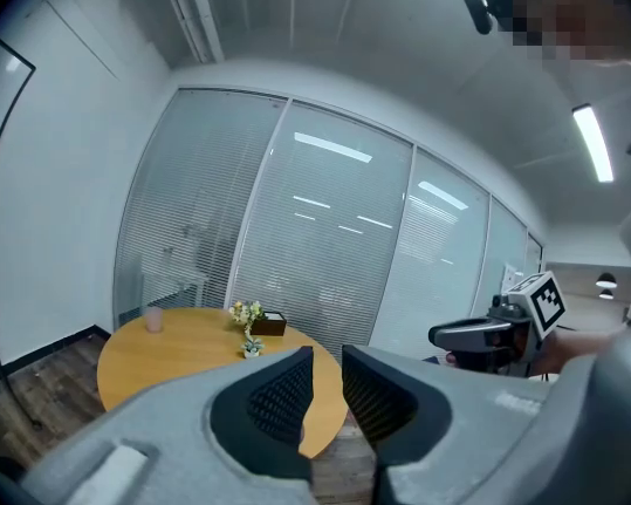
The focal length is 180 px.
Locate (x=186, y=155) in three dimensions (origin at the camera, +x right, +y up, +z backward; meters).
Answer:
(-1.039, 0.780, -1.175)

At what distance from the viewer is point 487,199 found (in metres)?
1.48

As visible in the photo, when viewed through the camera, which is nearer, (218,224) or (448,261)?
(218,224)

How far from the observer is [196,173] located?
3.892ft

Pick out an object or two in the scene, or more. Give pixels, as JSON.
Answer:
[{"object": "table", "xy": [170, 348]}]

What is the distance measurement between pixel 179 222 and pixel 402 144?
1.95 metres

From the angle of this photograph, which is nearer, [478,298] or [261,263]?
[261,263]

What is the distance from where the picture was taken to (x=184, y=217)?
1179 millimetres

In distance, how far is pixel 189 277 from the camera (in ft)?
3.87

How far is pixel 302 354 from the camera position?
94mm

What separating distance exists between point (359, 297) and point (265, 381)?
52.47 inches

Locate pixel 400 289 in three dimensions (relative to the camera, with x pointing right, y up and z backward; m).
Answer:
(0.713, -0.312, -1.350)

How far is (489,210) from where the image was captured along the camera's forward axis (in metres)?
1.47

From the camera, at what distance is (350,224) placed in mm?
1300

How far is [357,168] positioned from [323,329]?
130.0 cm

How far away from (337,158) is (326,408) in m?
1.52

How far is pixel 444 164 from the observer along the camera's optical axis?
1.41m

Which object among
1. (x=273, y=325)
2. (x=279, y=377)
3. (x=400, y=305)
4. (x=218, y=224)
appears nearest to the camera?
(x=279, y=377)
